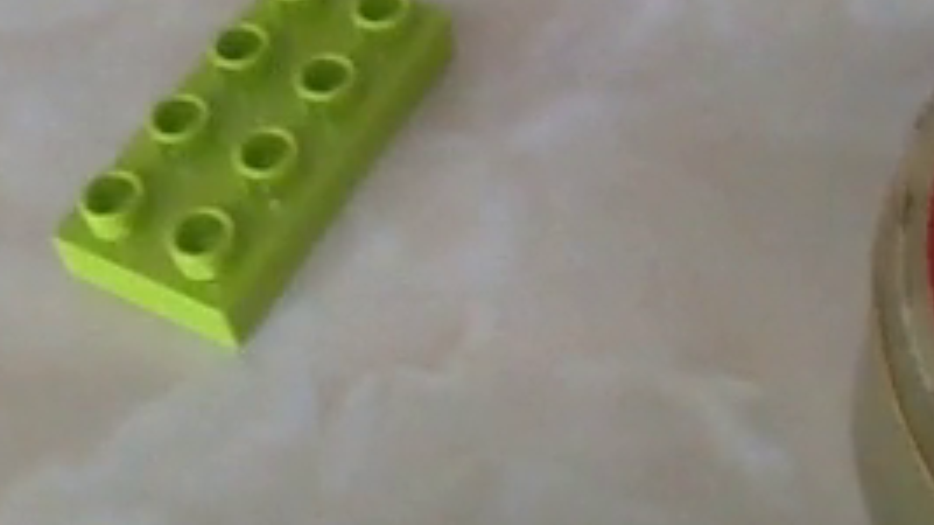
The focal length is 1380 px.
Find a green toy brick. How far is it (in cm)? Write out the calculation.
Pixel: (222, 190)
Edges: (178, 84), (342, 204)
Size in the image = sqrt((342 - 178)**2 + (204 - 84)**2) = 203 px
Physical size ~ 3.1 cm
Depth = focal length * physical size / size in the image = 1380 * 3.1 / 203 = 21.1 cm
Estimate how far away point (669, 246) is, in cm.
20.0
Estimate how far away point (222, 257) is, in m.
0.190
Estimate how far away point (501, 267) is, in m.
0.200
